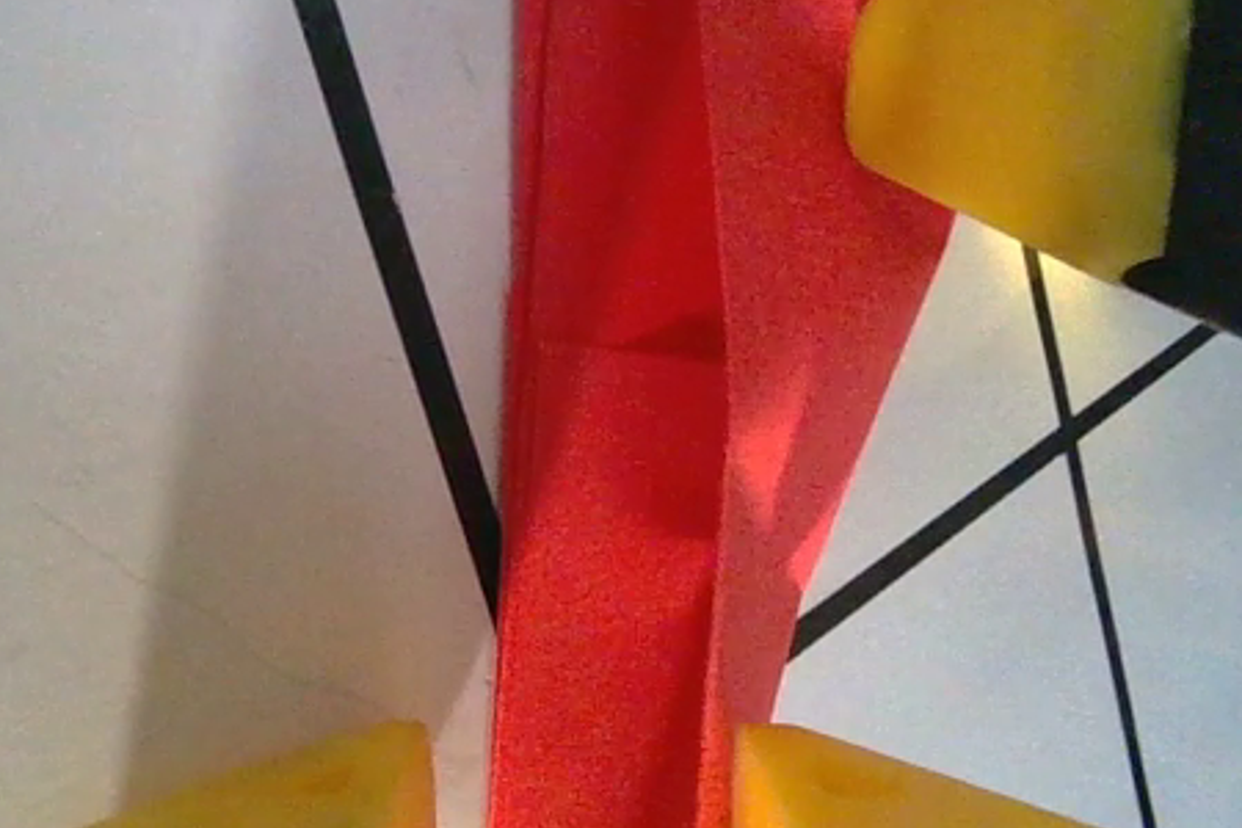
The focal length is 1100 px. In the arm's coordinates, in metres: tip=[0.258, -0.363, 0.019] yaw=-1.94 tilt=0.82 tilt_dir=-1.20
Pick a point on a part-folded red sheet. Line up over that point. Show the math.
Part-folded red sheet: at (718, 280)
Where the gripper would land: (513, 748)
Gap right in the picture ~ 0.021 m
Gap up in the picture ~ 0.045 m
Picture right, in the arm's axes = (cos(yaw), sin(yaw)) = (cos(-1.94), sin(-1.94)) = (-0.361, -0.933)
Picture up, in the arm's axes = (-sin(yaw), cos(yaw)) = (0.933, -0.361)
Move = gap right * picture right + gap up * picture up = 0.021 * (-0.361, -0.933) + 0.045 * (0.933, -0.361) = (0.034, -0.036) m
Target = tip + move = (0.258, -0.363) + (0.034, -0.036) = (0.292, -0.399) m
Distance to move = sqrt(0.034**2 + (-0.036)**2) = 0.050 m
Already lined up (within 0.02 m)? 0.050 >= 0.02, so no
